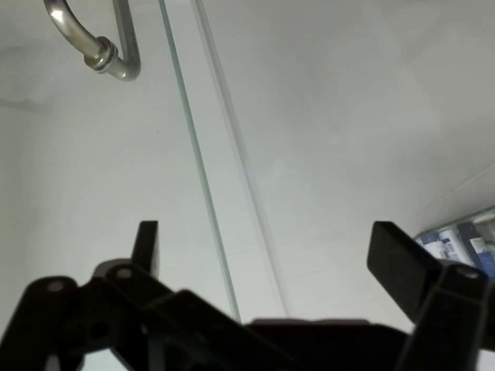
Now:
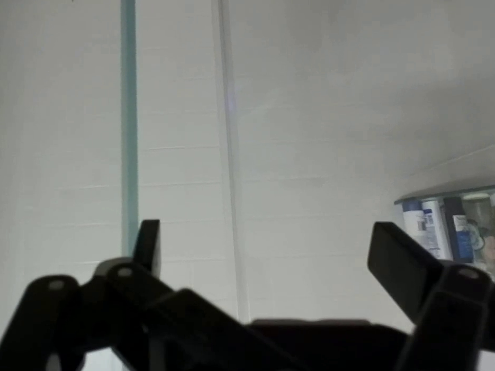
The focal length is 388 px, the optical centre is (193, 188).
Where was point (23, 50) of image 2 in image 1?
[60, 167]
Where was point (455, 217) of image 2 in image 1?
[472, 240]
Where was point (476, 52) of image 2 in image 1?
[445, 96]
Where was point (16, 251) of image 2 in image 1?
hidden
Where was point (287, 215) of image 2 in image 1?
[317, 268]
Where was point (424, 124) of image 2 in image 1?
[420, 164]
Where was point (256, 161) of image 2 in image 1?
[278, 224]
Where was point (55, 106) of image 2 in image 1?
[93, 209]
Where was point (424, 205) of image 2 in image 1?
[441, 235]
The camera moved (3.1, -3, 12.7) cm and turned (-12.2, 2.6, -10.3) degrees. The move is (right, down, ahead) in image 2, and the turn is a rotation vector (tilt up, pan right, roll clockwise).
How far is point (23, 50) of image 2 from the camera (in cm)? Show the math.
Same point in image 1: (60, 167)
Lens distortion: small
With the camera's turn undone = (60, 167) rotated by (12.2, -2.6, 10.3) degrees = (48, 54)
Disparity in x = 48 - 23 = 25 px
Pixels from centre = 48 - 193 = -145 px
Depth = (focal length × move right - pixels from centre × move ahead) / disparity = (388 × 3.1 - (-145) × 12.7) / 25 = (1202.8 - (-1841.5)) / 25 = 3044.3 / 25 = 121.8 cm
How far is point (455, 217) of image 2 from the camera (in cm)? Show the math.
Same point in image 1: (472, 240)
Lens distortion: small
With the camera's turn undone = (472, 240) rotated by (12.2, -2.6, 10.3) degrees = (436, 202)
Disparity in x = 436 - 455 = -19 px
Pixels from centre = 436 - 193 = 243 px
Depth = (focal length × move right - pixels from centre × move ahead) / disparity = (388 × 3.1 - 243 × 12.7) / (-19) = (1202.8 - 3086.1) / (-19) = -1883.3 / (-19) = 99.1 cm
